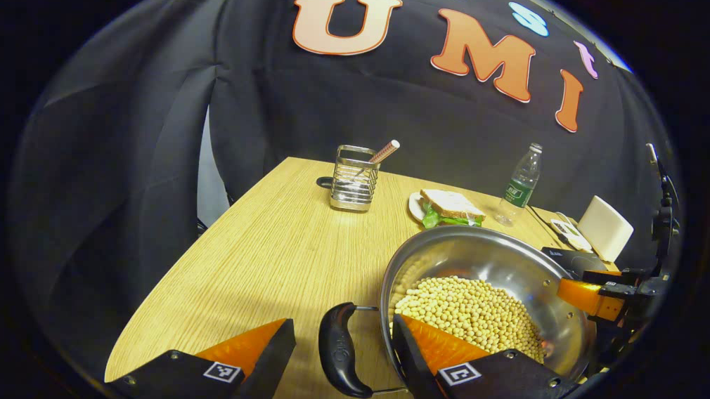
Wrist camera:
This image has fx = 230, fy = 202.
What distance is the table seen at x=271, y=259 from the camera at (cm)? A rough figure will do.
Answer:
~24 cm
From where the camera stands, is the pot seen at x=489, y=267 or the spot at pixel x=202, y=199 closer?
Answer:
the pot seen at x=489, y=267
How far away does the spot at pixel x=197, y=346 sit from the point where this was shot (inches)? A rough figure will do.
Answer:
~5 in
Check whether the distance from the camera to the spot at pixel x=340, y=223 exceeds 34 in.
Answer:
nope
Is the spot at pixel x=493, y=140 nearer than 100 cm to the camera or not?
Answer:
yep
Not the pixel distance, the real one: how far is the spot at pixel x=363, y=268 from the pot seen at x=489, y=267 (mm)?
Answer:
~176 mm
